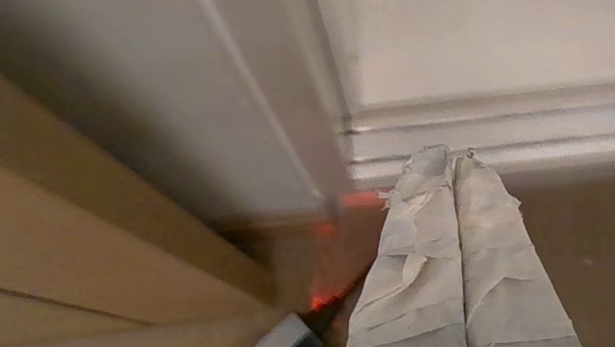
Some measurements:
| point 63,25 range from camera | 14.9 inches. |
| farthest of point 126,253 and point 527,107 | Point 527,107. |
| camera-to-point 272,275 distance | 28.0 inches. |
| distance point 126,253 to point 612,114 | 21.9 inches. |
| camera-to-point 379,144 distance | 26.4 inches. |
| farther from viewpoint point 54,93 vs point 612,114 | Point 612,114. |
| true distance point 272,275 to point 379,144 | 8.4 inches. |
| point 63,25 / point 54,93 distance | 3.3 inches. |
